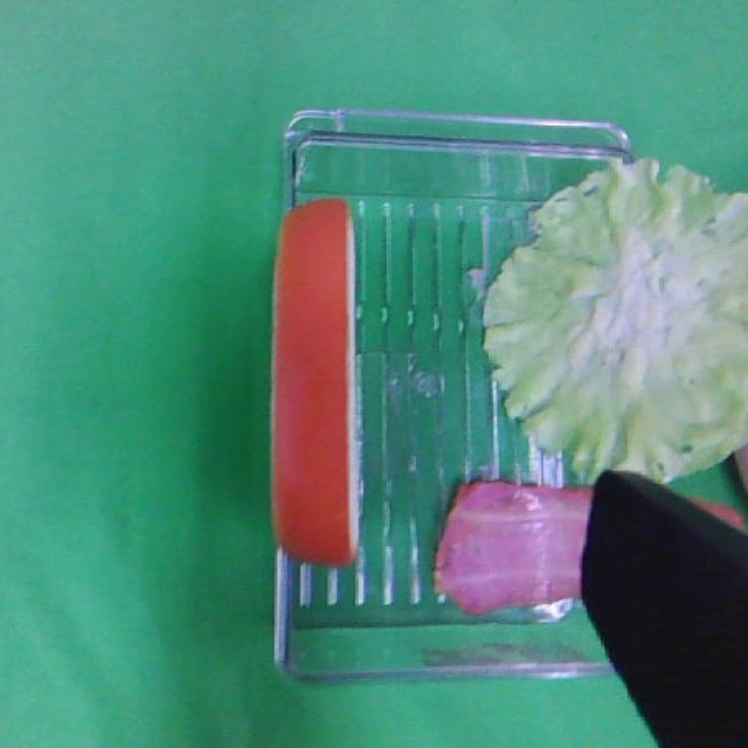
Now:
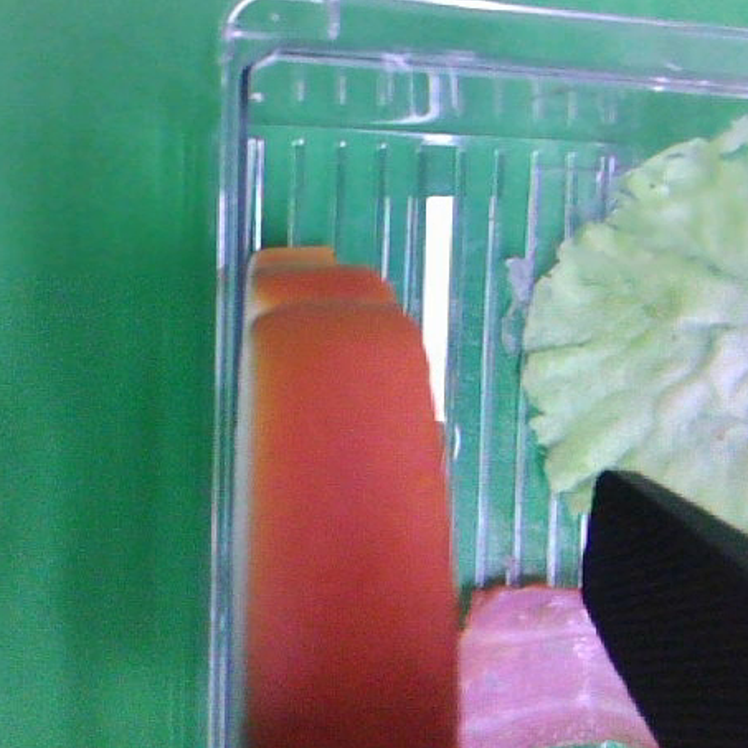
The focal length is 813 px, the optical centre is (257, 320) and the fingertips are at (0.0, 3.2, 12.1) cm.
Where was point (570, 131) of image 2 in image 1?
[505, 194]
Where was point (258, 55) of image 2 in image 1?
[300, 141]
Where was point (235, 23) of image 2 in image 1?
[288, 126]
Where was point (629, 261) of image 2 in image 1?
[543, 266]
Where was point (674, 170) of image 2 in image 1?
[561, 208]
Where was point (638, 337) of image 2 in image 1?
[554, 313]
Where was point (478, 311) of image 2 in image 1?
[453, 305]
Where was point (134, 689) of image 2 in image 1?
[236, 529]
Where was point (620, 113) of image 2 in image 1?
[528, 178]
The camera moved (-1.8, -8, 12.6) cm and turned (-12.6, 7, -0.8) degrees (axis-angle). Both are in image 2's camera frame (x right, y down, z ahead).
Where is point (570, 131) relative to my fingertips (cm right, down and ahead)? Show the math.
Same point in image 1: (505, 194)
Lens distortion: small
Without the rotation = (505, 194) rotated by (12.6, -7, 0.8) degrees = (414, 11)
Shift in x = 414 - 570 = -156 px
Pixels from centre = 414 - 257 = 157 px
Depth = (focal length * move right - pixels from centre * move ahead) / shift = (813 * (-1.8) - 157 * 12.6) / (-156) = (-1463.4 - 1978.2) / (-156) = -3441.6 / (-156) = 22.1 cm
Right of the camera = (x - centre x) * depth / focal length = (570 - 257) * 22.1 / 813 = 8.5 cm
Down from the camera = (y - centre y) * depth / focal length = (131 - 320) * 22.1 / 813 = -5.1 cm
Offset = (right, down, depth) - fingertips = (8.5, -5.1, 22.1) - (0.0, 3.2, 12.1) = (8.5, -8.3, 10.0) cm
If I closed now, would that point be between the fingertips? no
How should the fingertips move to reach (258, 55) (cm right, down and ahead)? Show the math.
Same point in image 1: (300, 141)
Lens distortion: small
Without the rotation = (300, 141) rotated by (12.6, -7, 0.8) degrees = (204, -60)
Shift in y = -60 - 55 = -115 px
Pixels from centre = -60 - 320 = -380 px
Depth = (focal length * move down - pixels from centre * move ahead) / shift = (813 * (-8) - (-380) * 12.6) / (-115) = (-6504 - (-4788)) / (-115) = -1716 / (-115) = 14.9 cm
Right of the camera = (x - centre x) * depth / focal length = (258 - 257) * 14.9 / 813 = 0.0 cm
Down from the camera = (y - centre y) * depth / focal length = (55 - 320) * 14.9 / 813 = -4.9 cm
Offset = (right, down, depth) - fingertips = (0.0, -4.9, 14.9) - (0.0, 3.2, 12.1) = (0.0, -8.1, 2.8) cm
If I closed now, would that point be between the fingertips? no
